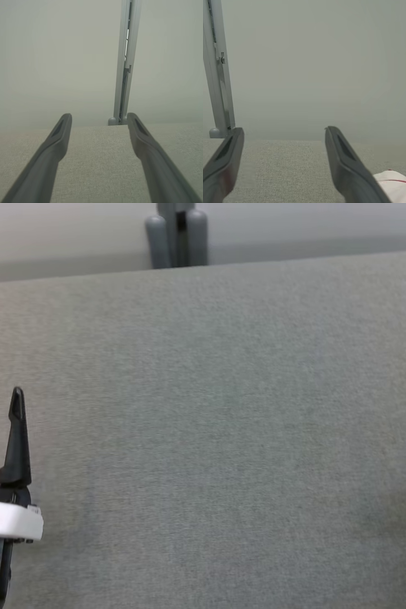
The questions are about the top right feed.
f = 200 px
(1) Out of pixel (387, 117) and pixel (274, 197), which one is the farther away?
Solution: pixel (387, 117)
(2) How far away from the viewer does pixel (257, 101) sit? Give it in mm.
Solution: 673 millimeters
(3) How far back from the lens is pixel (365, 112)? Give it in mm.
Solution: 685 millimeters
(4) How far away does pixel (348, 114) sit from the point where this was shot? Give it in mm.
Solution: 687 millimeters
(5) depth of pixel (213, 62)
Give it in mm.
Solution: 620 millimeters
(6) Where along the depth axis is pixel (295, 130), counting from the camera? Give it in mm.
Solution: 711 millimeters
